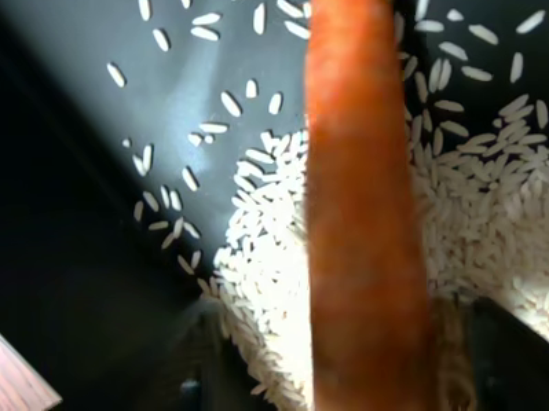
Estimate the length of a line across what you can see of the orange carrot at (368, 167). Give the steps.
Real span ≈ 2.0 cm
Opposite edges: (308, 171), (408, 166)
Span in pixels = √((408 − 308)² + (171 − 166)²) = 100 px
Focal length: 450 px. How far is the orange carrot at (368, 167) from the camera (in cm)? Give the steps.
Distance = focal length × real span ÷ span in pixels = 450 × 2.0 ÷ 100 = 9.0 cm
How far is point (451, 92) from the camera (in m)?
0.102
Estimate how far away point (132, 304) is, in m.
0.119
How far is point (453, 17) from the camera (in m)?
0.096
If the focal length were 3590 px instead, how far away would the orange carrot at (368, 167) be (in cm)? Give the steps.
Distance = focal length × real span ÷ span in pixels = 3590 × 2.0 ÷ 100 = 71.8 cm
